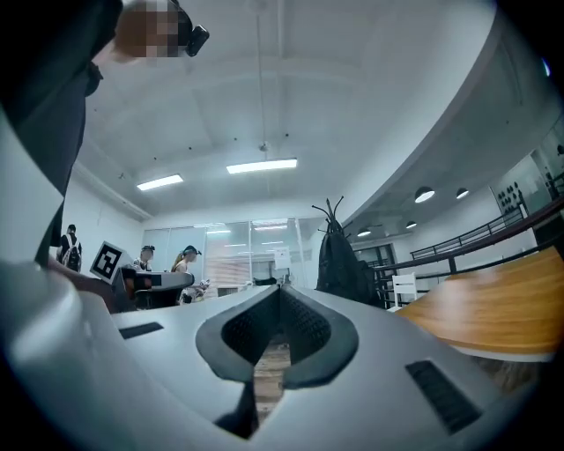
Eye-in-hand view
what depth is the spot at pixel (x=358, y=195) at
The spot at pixel (x=358, y=195) sits about 2.4 metres away.
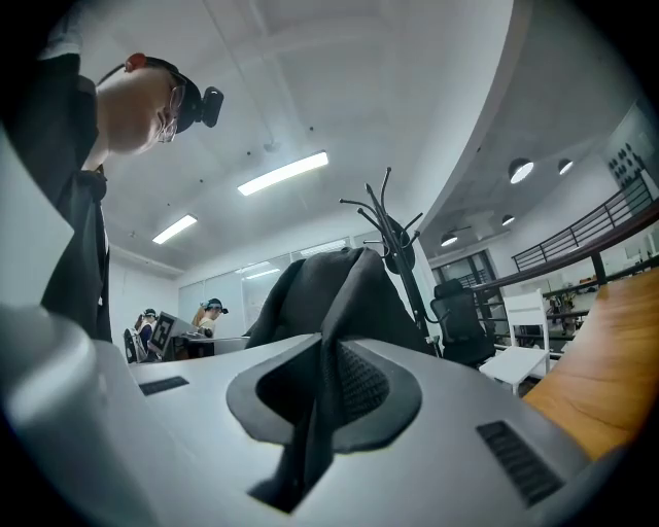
what depth is the spot at pixel (x=369, y=153) at
The spot at pixel (x=369, y=153) sits about 2.4 metres away.
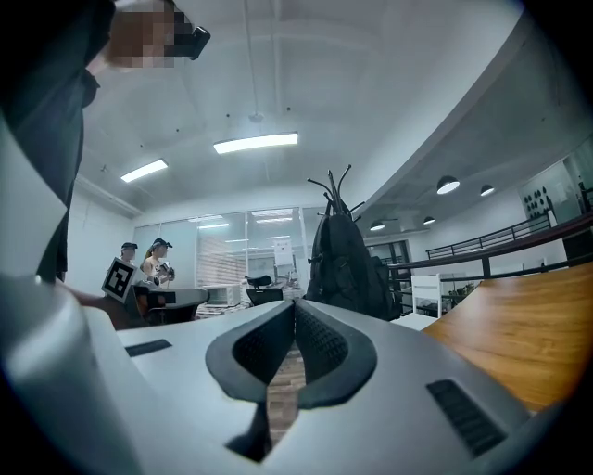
what depth is the spot at pixel (x=185, y=271) at
The spot at pixel (x=185, y=271) sits about 2.3 metres away.
